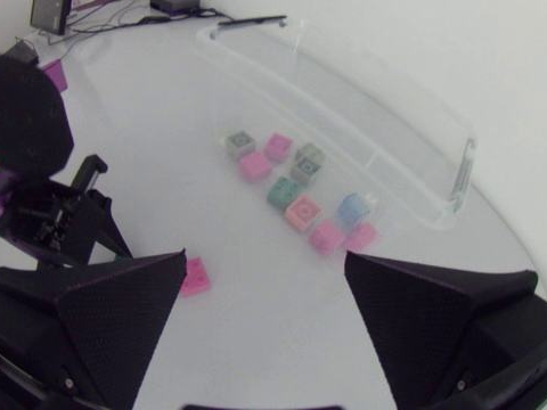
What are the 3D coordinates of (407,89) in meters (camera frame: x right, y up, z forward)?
(0.163, 0.138, 0.262)

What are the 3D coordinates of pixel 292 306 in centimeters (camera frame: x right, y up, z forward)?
(2.0, -11.0, 26.4)

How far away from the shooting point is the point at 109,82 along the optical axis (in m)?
0.423

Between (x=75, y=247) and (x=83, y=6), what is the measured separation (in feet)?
5.251

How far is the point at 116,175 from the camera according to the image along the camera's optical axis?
309mm

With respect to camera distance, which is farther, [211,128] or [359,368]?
[211,128]

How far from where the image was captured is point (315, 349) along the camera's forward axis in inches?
9.49

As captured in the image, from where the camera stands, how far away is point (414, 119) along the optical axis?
27.3cm

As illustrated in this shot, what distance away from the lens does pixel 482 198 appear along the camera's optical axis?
43.7cm

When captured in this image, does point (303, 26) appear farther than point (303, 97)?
Yes

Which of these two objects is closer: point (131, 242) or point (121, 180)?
point (131, 242)

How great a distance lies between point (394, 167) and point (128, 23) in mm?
975

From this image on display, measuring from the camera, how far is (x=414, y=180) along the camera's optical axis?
141 mm

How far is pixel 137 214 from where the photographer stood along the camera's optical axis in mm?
286

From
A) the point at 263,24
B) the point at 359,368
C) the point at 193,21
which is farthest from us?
the point at 193,21

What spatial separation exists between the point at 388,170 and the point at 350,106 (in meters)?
0.214

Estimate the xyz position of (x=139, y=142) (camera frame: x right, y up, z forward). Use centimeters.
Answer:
(-20.2, 9.2, 34.7)

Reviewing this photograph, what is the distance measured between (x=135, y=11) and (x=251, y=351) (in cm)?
117.3

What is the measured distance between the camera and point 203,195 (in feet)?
1.047

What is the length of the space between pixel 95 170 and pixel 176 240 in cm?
12.2

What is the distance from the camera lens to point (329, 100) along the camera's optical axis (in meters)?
0.342

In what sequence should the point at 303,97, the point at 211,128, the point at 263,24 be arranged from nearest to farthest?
1. the point at 303,97
2. the point at 263,24
3. the point at 211,128

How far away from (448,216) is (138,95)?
0.504m
